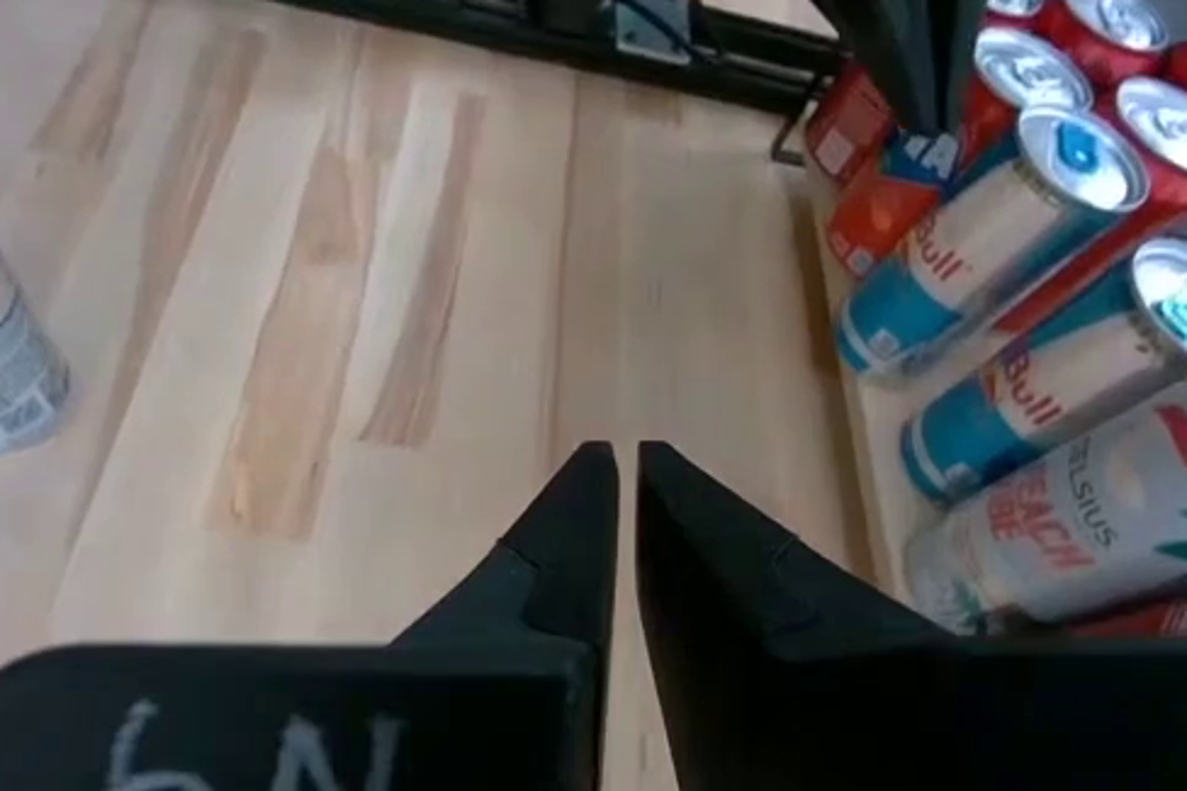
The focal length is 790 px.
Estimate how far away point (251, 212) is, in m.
0.40
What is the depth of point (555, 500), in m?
0.09
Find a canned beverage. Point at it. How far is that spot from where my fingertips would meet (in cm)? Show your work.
Where the fingertips would meet: pixel (636, 479), depth ≈ 10.9 cm
Canned beverage: pixel (1034, 210), depth ≈ 28.4 cm
Ahead = object depth - fingertip depth = 28.4 - 10.9 = 17.5 cm
Right of the fingertips ≈ 16.2 cm
Down from the fingertips ≈ -6.7 cm
Distance = √(ahead² + right² + down²) = √(17.5² + 16.2² + (-6.7)²) = 24.8 cm
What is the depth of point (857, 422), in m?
0.37
